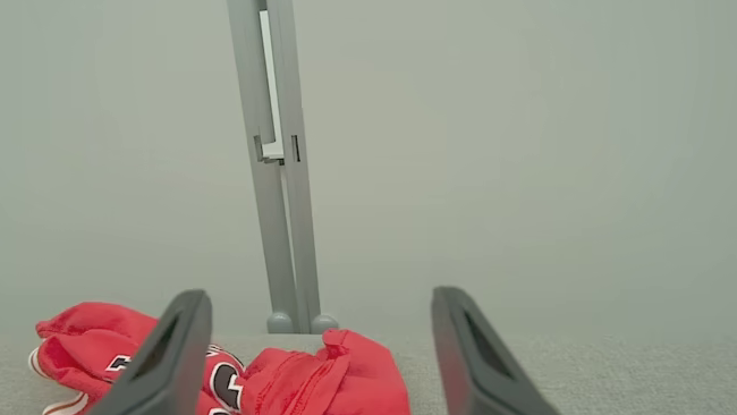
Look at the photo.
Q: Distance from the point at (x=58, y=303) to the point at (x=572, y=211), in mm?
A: 784 millimetres
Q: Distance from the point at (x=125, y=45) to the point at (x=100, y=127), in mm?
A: 121 millimetres
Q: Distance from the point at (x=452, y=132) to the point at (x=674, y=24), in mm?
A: 264 millimetres
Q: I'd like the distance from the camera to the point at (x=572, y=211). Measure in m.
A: 0.746 metres
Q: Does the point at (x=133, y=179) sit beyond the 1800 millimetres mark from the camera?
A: No
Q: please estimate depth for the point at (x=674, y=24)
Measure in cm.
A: 68.2 centimetres
